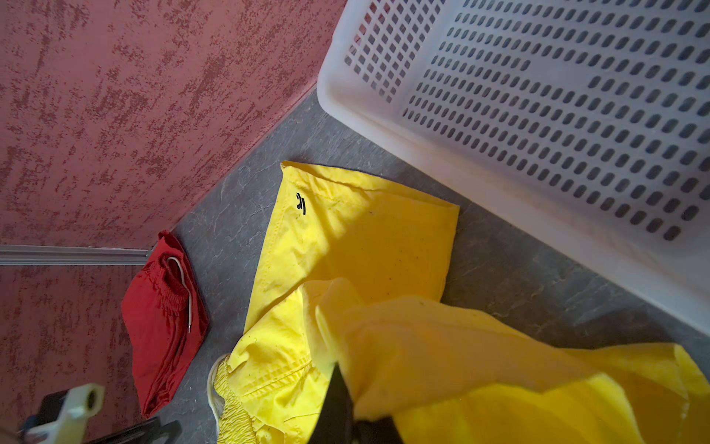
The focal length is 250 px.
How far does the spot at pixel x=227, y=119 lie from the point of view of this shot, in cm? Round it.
46 cm

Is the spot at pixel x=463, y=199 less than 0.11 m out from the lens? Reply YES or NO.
NO

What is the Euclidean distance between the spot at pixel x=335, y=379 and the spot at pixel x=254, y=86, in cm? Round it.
45 cm

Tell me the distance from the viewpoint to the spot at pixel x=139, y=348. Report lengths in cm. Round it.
58 cm

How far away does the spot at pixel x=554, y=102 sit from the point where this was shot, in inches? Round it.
9 in

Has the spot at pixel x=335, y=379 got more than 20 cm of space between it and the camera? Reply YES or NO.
NO

